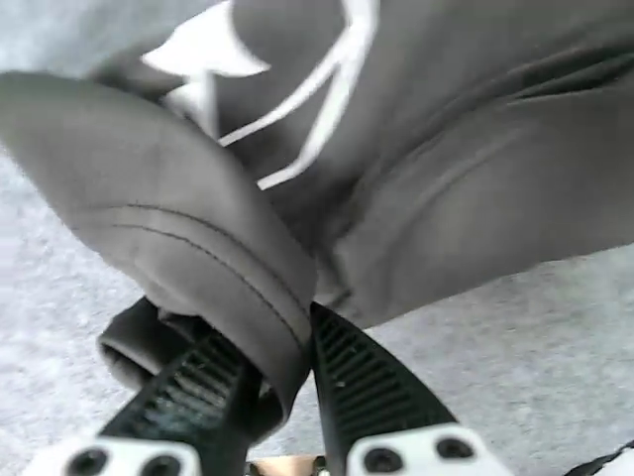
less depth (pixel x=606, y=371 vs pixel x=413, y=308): Pixel x=413, y=308.
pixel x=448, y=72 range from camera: 5.7in.
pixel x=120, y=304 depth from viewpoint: 8.2in.
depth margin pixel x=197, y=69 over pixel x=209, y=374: 1.9in.
